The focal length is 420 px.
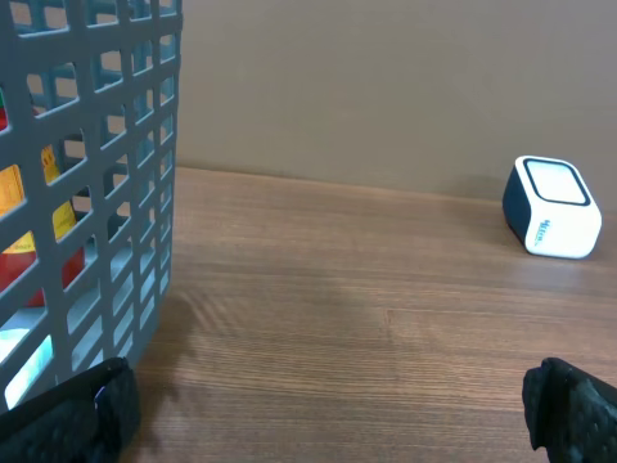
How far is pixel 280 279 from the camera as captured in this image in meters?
0.412

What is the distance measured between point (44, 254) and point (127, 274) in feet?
0.307

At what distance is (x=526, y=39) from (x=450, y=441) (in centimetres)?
48.9

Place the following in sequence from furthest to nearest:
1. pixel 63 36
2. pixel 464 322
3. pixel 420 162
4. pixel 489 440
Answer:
pixel 420 162 > pixel 464 322 > pixel 489 440 > pixel 63 36

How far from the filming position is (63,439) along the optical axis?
0.246 feet

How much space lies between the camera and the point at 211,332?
344mm

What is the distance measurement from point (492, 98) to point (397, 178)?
169mm

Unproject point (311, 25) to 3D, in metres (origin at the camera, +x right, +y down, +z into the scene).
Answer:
(0.005, -0.258, 0.521)

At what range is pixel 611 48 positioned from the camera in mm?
507

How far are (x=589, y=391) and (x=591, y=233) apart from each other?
19.28 inches

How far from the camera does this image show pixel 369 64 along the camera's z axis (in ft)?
1.772

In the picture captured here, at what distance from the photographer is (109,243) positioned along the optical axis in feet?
0.698

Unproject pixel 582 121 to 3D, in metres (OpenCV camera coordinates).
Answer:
(0.386, -0.155, 0.557)

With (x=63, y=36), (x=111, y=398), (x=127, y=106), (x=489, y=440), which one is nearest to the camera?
(x=111, y=398)

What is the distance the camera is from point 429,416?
0.288m

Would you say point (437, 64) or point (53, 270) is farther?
point (437, 64)

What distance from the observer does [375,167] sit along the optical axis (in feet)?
2.008

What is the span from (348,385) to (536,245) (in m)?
0.318

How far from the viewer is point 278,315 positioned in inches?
14.48

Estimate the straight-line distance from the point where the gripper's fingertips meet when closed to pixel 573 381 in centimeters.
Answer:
5.0

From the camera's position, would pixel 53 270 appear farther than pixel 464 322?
No

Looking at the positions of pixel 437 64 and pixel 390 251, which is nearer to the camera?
pixel 390 251

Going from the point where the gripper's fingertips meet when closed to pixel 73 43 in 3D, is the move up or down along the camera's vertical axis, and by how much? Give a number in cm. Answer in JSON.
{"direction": "up", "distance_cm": 10.0}

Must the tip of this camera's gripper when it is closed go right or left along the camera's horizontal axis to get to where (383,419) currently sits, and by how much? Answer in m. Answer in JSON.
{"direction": "right", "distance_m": 0.046}

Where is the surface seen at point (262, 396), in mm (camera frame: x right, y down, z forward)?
(-31, 116, 294)

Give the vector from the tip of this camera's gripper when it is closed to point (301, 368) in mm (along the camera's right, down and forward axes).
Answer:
(-11, 70, 223)

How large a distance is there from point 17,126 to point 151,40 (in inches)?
4.44
